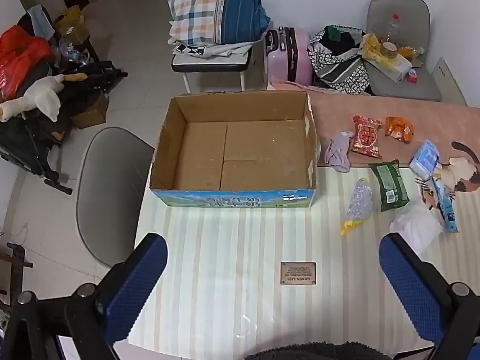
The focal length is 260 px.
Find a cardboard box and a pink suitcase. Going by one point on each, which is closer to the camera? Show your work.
Cardboard box: pixel (94, 115), depth ≈ 158.1 cm
Pink suitcase: pixel (287, 60), depth ≈ 119.6 cm
Compare the depths: 119.6 < 158.1
Answer: pink suitcase
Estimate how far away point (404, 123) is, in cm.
64.2
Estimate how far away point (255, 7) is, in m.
1.161
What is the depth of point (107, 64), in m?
1.656
